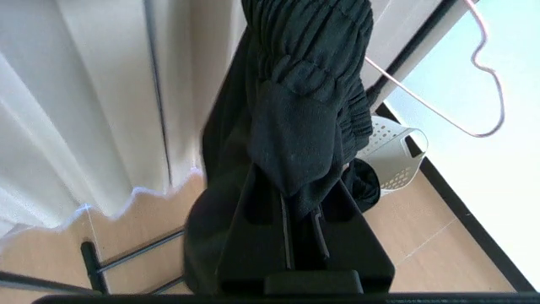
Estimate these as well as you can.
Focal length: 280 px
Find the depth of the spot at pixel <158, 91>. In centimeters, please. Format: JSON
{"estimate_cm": 70}
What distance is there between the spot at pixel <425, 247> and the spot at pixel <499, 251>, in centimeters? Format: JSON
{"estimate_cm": 38}
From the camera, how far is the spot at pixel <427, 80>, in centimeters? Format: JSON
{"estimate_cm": 140}
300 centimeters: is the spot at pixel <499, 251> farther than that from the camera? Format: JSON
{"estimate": false}
